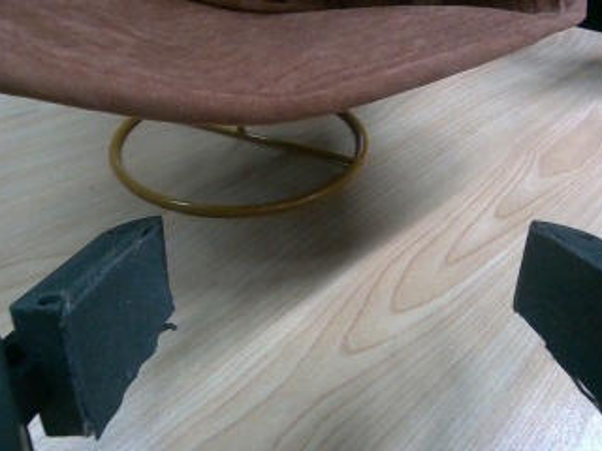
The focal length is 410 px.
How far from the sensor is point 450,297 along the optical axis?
168mm

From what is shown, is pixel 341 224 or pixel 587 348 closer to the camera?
pixel 587 348

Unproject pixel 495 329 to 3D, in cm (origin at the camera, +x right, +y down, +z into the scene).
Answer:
(7.5, 4.0, 15.6)

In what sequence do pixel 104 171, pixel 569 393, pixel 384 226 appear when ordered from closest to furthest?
1. pixel 569 393
2. pixel 384 226
3. pixel 104 171

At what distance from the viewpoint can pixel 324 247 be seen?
19.0 cm

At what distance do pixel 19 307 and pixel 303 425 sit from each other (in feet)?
0.31

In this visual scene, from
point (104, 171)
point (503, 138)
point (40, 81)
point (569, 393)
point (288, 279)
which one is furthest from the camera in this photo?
point (503, 138)

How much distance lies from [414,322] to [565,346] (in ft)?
0.26

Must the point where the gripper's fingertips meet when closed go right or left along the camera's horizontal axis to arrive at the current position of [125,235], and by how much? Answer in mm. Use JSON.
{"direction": "left", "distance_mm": 47}

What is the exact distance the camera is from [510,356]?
14.7 centimetres

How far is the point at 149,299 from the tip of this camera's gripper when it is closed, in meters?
0.05

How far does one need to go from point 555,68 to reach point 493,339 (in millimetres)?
350

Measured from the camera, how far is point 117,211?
0.21m

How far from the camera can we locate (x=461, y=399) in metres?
0.14

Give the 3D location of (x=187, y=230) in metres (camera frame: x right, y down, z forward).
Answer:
(-0.055, 0.002, 0.198)

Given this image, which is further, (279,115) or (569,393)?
(569,393)

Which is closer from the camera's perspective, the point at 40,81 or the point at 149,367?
the point at 40,81

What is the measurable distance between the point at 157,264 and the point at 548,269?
8.3 cm

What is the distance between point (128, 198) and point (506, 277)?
18.9cm

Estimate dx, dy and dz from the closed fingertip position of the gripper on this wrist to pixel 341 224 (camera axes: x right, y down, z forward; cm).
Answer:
(0.9, -0.8, 9.0)

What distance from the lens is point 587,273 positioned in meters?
0.07

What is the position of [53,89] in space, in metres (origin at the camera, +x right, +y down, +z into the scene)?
(-0.040, -0.022, 0.066)

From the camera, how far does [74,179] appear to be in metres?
0.23

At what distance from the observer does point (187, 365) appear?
0.468 feet

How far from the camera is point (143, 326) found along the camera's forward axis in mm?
84

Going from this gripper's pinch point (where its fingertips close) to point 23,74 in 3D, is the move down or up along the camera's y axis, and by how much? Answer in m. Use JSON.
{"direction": "up", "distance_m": 0.031}
